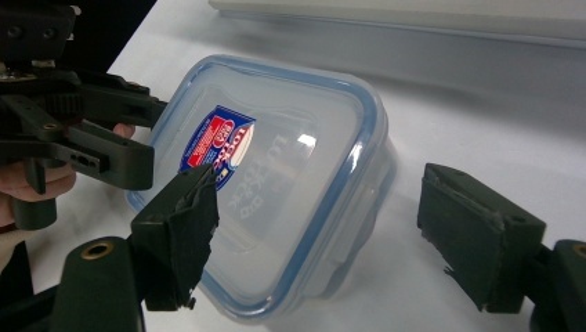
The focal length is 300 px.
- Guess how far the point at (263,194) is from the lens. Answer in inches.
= 4.1
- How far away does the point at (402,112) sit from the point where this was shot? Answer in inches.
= 5.8
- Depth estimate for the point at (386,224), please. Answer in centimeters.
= 13.2
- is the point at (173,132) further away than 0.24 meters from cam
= no
